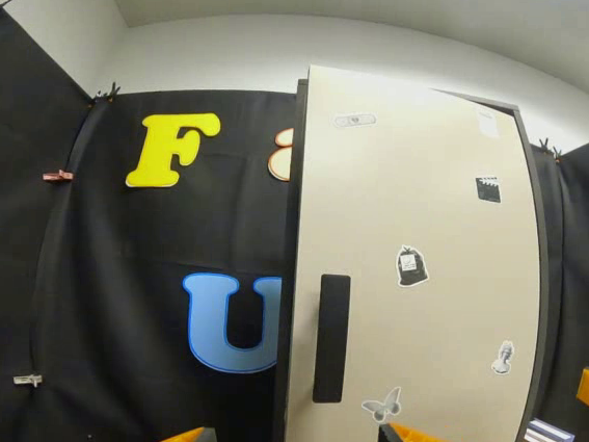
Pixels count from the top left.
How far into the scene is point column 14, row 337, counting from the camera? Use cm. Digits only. 66.8
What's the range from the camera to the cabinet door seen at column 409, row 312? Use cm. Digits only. 39.9
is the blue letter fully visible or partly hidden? partly hidden
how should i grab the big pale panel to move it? grip the long black handle near its left edge and pull gently.
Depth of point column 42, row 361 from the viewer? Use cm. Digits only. 74.0
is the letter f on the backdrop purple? no, the f is yellow.
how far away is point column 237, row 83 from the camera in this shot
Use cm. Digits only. 114.3
